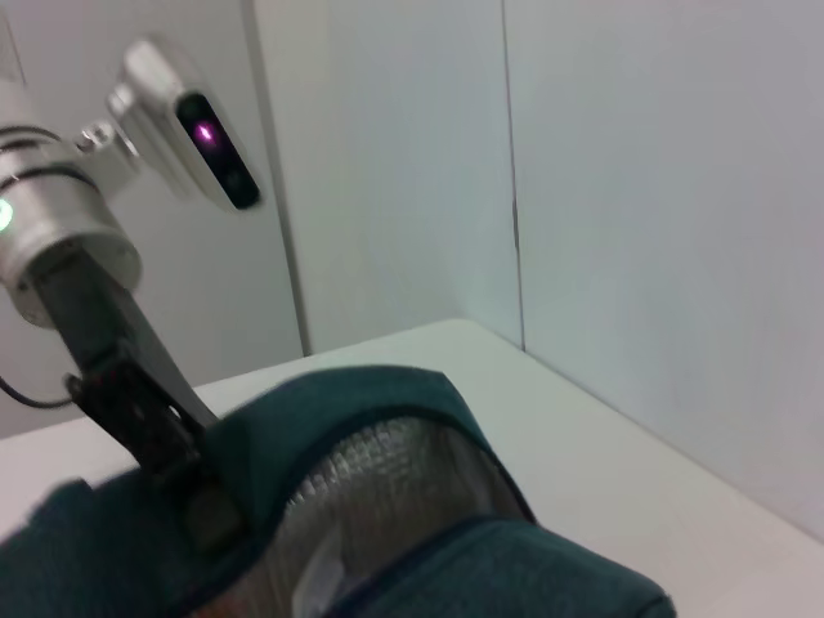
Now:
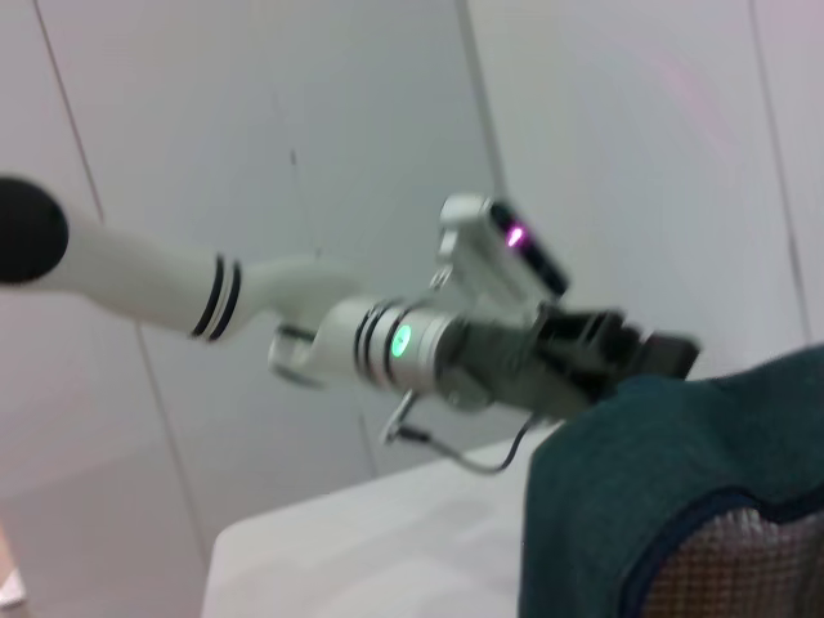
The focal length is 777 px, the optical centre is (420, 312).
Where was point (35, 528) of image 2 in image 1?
out of view
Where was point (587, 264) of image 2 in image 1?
[334, 190]
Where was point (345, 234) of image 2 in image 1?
[66, 111]
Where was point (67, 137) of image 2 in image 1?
out of view
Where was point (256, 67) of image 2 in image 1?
out of view
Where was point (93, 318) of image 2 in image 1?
out of view
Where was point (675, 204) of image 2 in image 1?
[415, 156]
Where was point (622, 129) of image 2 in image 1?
[370, 61]
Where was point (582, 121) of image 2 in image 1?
[333, 38]
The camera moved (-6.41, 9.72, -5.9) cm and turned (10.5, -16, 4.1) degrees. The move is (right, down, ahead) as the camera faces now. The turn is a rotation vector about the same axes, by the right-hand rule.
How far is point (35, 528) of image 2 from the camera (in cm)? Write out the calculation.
Match in image 1: out of view, so can't triangulate
Estimated depth ≈ 154.0 cm
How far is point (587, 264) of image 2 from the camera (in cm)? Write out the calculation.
Match in image 1: (334, 190)
Lens distortion: small
Without the rotation = (334, 190) rotated by (-10.5, 16, -4.1) degrees = (549, 332)
Parallax in y = 332 − 264 = 68 px
Pixels from centre = 332 − 312 = 20 px
Depth = (focal length × move down − pixels from centre × move ahead) / parallax = (777 × 9.72 − 20 × (-5.9)) / 68 = (7552.44 − (-118)) / 68 = 7670.44 / 68 = 112.8 cm
